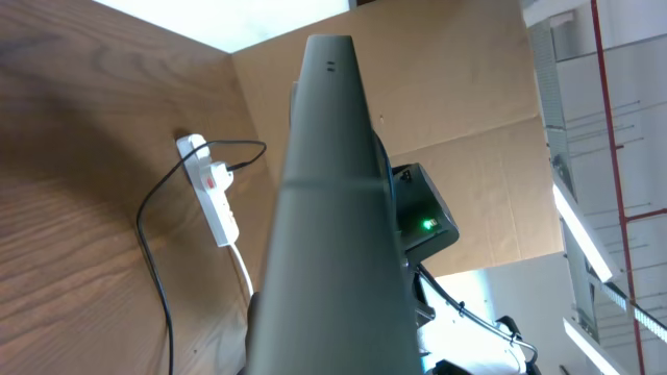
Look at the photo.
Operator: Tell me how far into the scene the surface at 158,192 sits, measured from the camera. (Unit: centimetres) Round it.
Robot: 50 centimetres.
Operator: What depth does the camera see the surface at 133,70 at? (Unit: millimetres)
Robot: 517 millimetres.
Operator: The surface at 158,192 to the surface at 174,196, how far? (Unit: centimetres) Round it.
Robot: 4 centimetres.
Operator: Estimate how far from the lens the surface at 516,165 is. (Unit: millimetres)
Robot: 943 millimetres.
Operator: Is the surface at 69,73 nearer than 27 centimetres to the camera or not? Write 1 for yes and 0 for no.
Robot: 0
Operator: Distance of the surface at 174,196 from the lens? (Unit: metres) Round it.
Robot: 0.53 metres.
